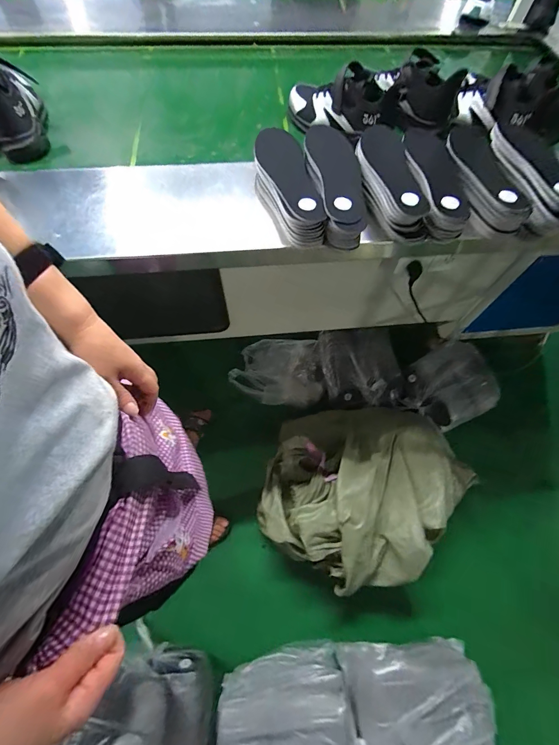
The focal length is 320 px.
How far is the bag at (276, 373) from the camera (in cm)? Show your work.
Opposite edges: (228, 373), (322, 373)
True span ≈ 34.9 cm
Span in the image = 322 - 228 = 94 px
Depth = focal length × true span / span in the image = 320 × 34.9 / 94 = 118.8 cm
